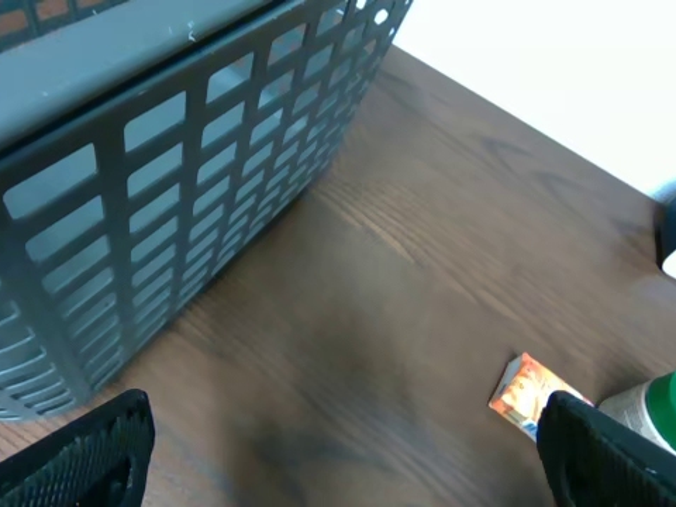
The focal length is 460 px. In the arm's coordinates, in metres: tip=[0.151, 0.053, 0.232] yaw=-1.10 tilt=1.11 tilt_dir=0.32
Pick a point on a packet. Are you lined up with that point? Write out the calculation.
Packet: at (530, 392)
Spot straight below the gripper: below the picture
Offset right in the picture: about 0.219 m
Offset up in the picture: about 0.099 m
Picture right, in the arm's axes = (cos(yaw), sin(yaw)) = (cos(-1.10), sin(-1.10)) = (0.454, -0.891)
Picture up, in the arm's axes = (-sin(yaw), cos(yaw)) = (0.891, 0.454)
Move = offset right * picture right + offset up * picture up = 0.219 * (0.454, -0.891) + 0.099 * (0.891, 0.454) = (0.188, -0.150) m
Goal = tip + move = (0.151, 0.053) + (0.188, -0.150) = (0.339, -0.097) m
Length of the move = sqrt(0.188^2 + (-0.150)^2) = 0.241 m
Lined up (within 0.02 m)? 0.241 >= 0.02, so no
